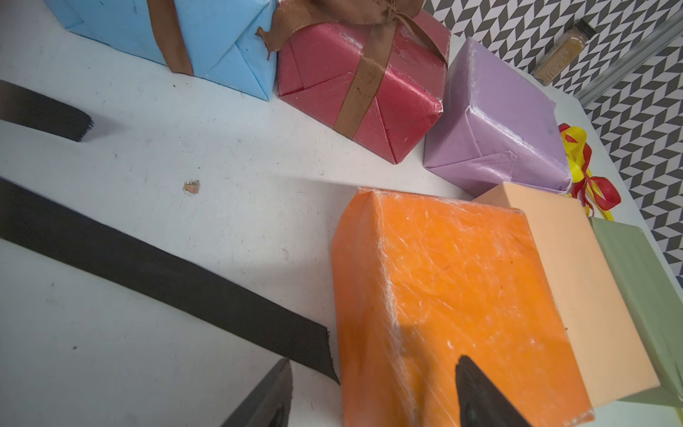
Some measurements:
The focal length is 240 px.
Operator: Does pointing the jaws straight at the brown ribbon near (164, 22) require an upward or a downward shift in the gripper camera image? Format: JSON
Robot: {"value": "up"}
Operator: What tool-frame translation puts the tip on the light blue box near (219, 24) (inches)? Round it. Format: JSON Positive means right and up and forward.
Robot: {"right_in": -4, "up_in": 5, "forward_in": 6}
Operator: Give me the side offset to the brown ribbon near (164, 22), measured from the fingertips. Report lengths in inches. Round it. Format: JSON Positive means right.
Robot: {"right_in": -5}
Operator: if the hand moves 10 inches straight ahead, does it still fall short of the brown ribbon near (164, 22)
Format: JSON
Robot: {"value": false}
